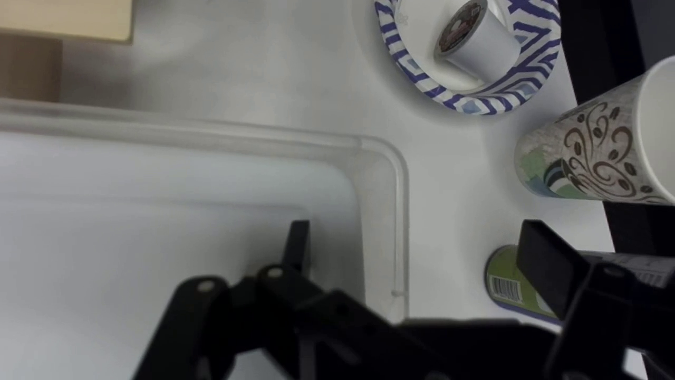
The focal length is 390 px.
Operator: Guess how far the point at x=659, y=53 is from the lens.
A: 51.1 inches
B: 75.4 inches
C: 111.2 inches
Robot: A: 51.1 inches
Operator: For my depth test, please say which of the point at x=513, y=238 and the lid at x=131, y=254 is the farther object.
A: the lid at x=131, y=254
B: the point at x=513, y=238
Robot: B: the point at x=513, y=238
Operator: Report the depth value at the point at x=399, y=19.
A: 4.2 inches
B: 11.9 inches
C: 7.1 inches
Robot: B: 11.9 inches
